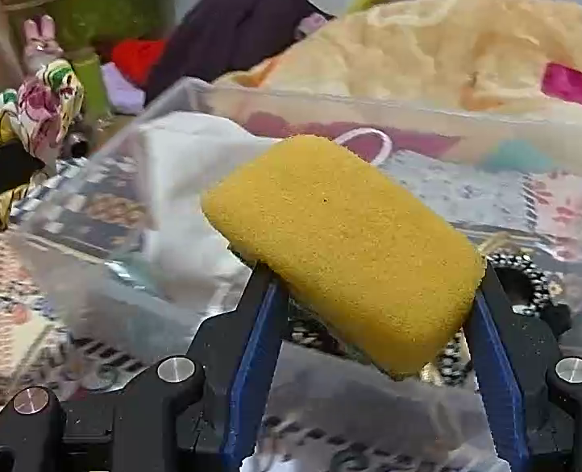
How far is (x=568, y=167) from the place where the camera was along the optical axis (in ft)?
0.739

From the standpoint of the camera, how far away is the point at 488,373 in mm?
86

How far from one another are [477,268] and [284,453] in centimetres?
14.0

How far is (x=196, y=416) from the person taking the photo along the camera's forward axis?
0.248 ft

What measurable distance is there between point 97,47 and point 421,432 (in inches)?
64.07

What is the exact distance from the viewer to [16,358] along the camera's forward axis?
0.261 m

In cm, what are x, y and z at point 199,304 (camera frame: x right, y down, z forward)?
(-3.3, 2.5, 17.7)

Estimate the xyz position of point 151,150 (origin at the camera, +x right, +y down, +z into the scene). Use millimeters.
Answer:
(-54, -31, 185)

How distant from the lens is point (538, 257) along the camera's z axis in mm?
252

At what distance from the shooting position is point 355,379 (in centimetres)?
14.6

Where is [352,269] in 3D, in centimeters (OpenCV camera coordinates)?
(1.3, 0.7, 10.7)

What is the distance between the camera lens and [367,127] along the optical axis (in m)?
0.267

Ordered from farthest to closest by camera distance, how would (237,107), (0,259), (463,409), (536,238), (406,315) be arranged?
1. (0,259)
2. (237,107)
3. (536,238)
4. (463,409)
5. (406,315)

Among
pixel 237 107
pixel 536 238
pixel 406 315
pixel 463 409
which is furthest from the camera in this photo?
pixel 237 107

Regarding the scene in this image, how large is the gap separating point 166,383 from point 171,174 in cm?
11.5

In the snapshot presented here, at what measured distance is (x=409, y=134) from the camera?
0.259 metres

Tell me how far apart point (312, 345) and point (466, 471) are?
0.085 metres

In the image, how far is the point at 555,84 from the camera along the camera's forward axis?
0.601 meters

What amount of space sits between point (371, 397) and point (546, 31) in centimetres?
69.8

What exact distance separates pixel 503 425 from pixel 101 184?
0.780 ft

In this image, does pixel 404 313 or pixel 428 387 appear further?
pixel 428 387

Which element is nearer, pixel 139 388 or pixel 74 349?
pixel 139 388

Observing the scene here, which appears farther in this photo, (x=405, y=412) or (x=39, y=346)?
(x=39, y=346)
